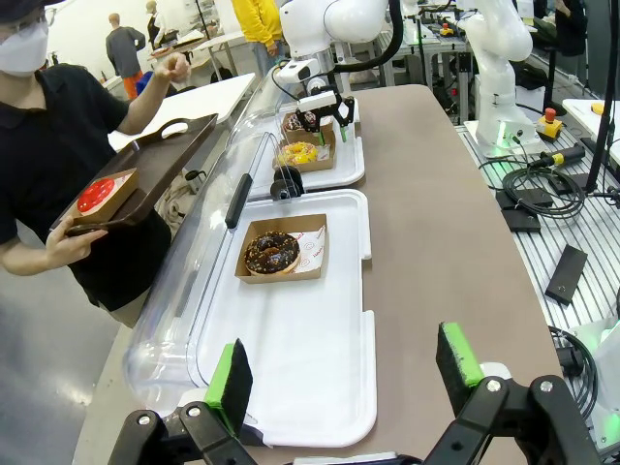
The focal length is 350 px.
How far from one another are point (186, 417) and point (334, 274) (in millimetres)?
459

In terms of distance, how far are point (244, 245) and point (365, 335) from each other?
27.0 centimetres

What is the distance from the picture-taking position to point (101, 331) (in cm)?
172.1

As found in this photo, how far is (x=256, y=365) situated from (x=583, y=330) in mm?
566

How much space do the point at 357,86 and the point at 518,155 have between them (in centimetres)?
176.6

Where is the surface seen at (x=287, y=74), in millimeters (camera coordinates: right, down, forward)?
(-43, -319, 635)

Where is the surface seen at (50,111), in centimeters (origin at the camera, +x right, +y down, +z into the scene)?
(-51.4, -25.0, 53.3)

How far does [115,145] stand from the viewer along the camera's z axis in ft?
4.366

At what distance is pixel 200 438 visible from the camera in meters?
0.080

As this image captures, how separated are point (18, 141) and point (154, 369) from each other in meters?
0.492

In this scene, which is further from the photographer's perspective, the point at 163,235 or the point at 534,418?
the point at 163,235

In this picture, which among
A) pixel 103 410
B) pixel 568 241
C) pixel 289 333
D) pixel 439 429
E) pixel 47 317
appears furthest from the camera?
pixel 47 317

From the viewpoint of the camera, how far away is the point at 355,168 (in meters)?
0.717

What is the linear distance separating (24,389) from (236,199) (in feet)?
7.170

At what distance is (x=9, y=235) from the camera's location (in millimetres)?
510

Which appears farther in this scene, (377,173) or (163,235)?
(163,235)

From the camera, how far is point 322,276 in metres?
0.543

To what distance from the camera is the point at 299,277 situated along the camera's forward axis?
0.535m

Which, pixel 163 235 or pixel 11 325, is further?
pixel 11 325

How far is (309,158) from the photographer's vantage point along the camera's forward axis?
77.7cm

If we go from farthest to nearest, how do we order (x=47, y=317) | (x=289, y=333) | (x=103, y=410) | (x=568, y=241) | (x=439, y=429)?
(x=47, y=317) > (x=103, y=410) > (x=568, y=241) > (x=289, y=333) > (x=439, y=429)

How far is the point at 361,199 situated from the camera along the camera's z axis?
632 mm

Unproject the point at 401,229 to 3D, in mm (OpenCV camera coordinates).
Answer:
(158, -15, 590)
